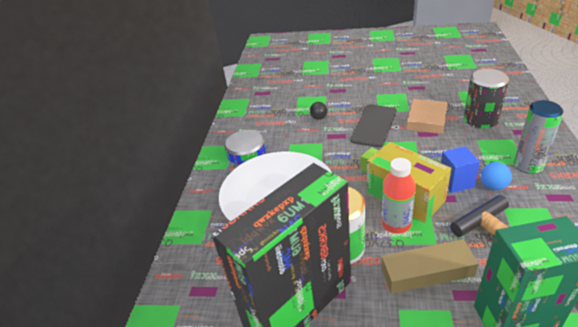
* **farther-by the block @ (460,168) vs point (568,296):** 238 mm
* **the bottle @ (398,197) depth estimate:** 653 mm
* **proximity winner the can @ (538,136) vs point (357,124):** The can @ (538,136)
